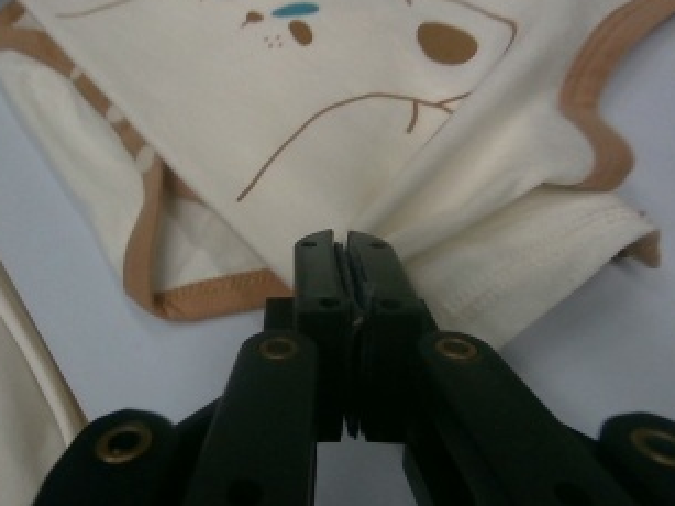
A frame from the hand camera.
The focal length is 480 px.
Measured from the camera, pixel <231, 304> is 13.1 cm away.
Looking through the camera, pixel <607, 49> is about 15.8 cm away.
Between pixel <568, 185> and pixel <214, 56>, the one that comes first in depth is pixel <568, 185>.
A string stretched from pixel <366, 113> to pixel <443, 126> would measure 2.9 cm.
